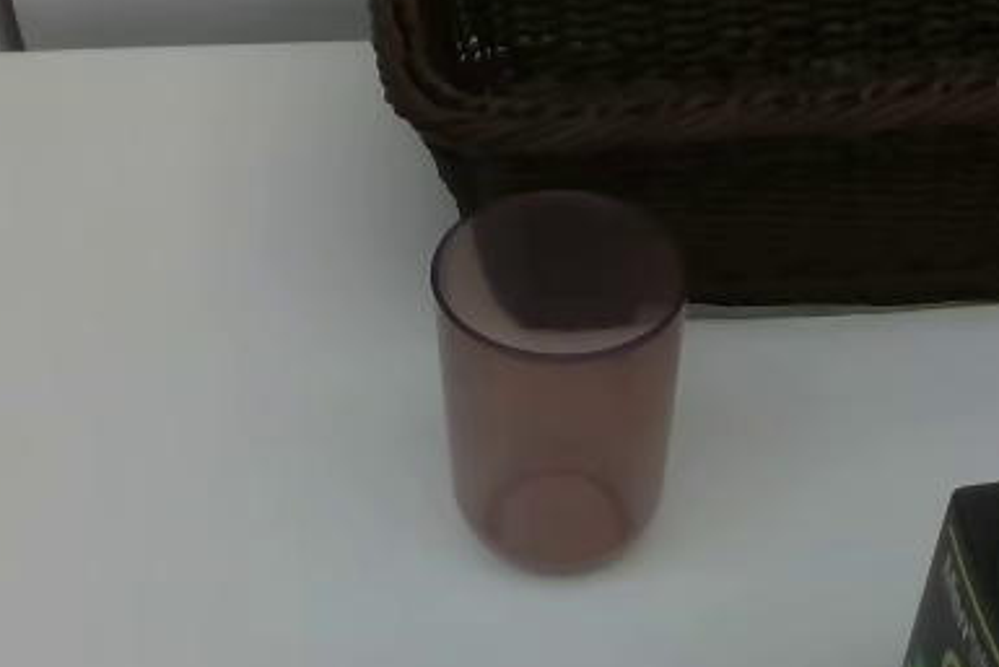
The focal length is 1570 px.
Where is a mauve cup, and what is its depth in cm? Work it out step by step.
Location: (561, 286)
Edges: (549, 192), (587, 566)
Span in the image = √((587 − 549)² + (566 − 192)²) = 376 px
Actual span ≈ 10.8 cm
Depth = focal length × actual span ÷ span in the image = 1570 × 10.8 ÷ 376 = 45.1 cm
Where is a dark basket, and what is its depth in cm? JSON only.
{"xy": [860, 110], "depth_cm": 46.3}
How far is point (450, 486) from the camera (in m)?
0.494
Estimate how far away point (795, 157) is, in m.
0.478
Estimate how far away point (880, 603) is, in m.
0.471
